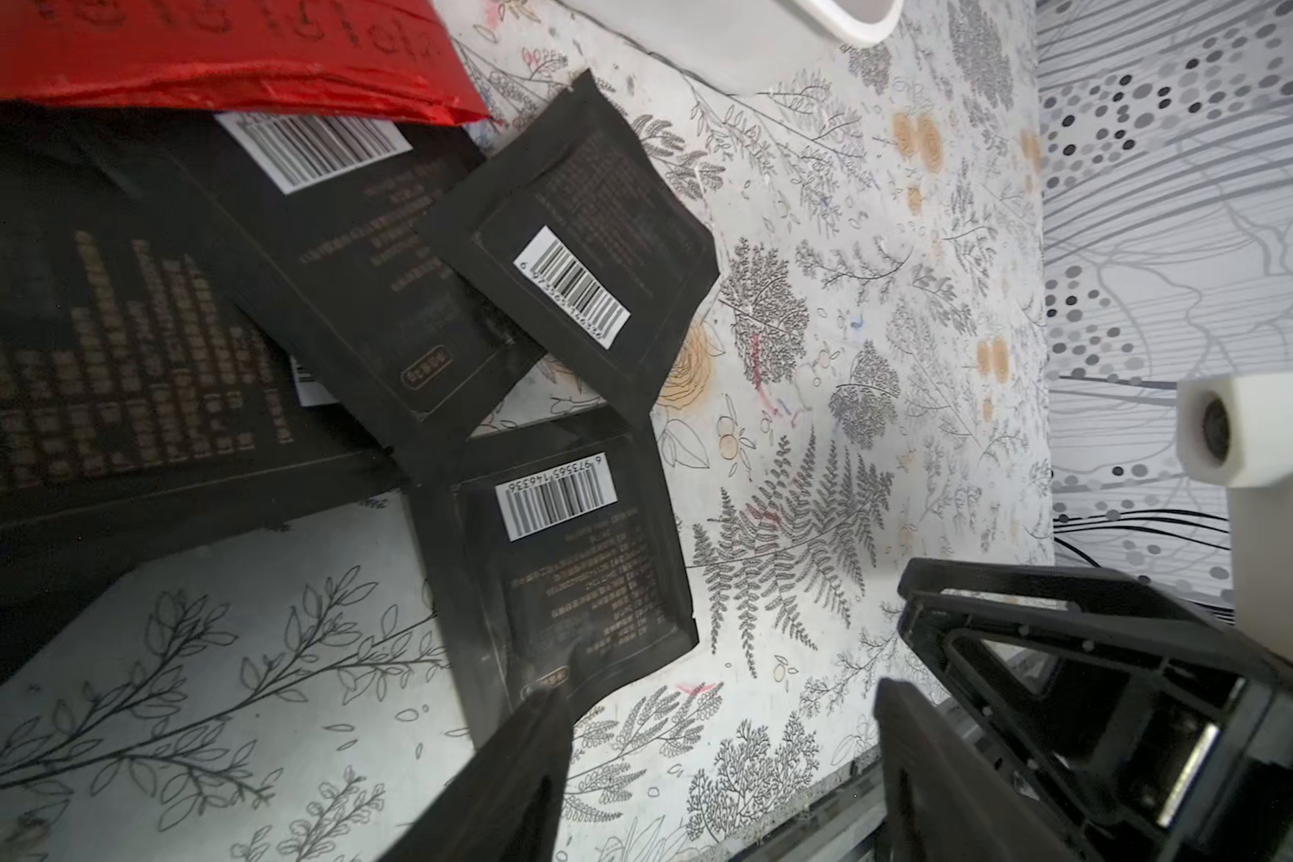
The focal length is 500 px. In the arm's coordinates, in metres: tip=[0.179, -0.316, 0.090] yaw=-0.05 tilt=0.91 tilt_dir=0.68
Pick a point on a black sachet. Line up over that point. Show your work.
Black sachet: at (571, 577)
Going straight down, the gripper lands at: (540, 620)
Error right in the image ≈ 0.009 m
Error up in the image ≈ 0.010 m
Image right, in the arm's axes = (cos(yaw), sin(yaw)) = (cos(-0.05), sin(-0.05)) = (0.999, -0.050)
Image up, in the arm's axes = (-sin(yaw), cos(yaw)) = (0.050, 0.999)
Move = error right * image right + error up * image up = 0.009 * (0.999, -0.050) + 0.010 * (0.050, 0.999) = (0.009, 0.010) m
Goal = tip + move = (0.179, -0.316) + (0.009, 0.010) = (0.188, -0.306) m
Length of the move = sqrt(0.009^2 + 0.010^2) = 0.013 m
Already lined up (within 0.02 m)? 0.013 < 0.02, so yes
